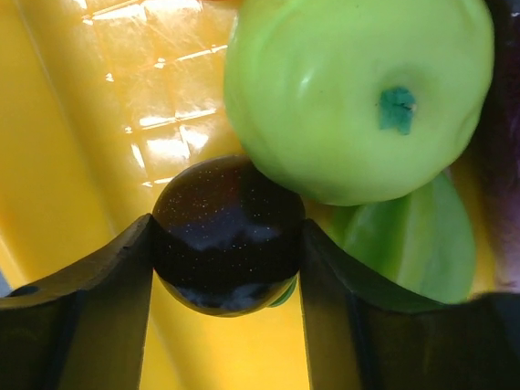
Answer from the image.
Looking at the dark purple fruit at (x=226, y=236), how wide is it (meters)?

0.053 m

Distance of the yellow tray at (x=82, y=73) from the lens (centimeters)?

16.9 cm

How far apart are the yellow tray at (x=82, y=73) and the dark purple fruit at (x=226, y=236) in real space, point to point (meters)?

0.110 m

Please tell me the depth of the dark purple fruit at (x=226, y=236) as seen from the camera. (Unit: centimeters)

12.2 cm

